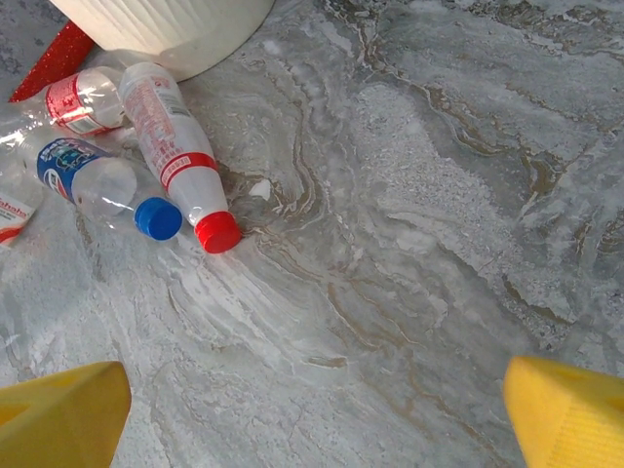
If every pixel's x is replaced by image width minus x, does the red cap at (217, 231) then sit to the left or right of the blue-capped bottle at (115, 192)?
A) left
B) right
A

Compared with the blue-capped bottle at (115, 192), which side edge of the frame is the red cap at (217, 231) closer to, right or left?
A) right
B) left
A

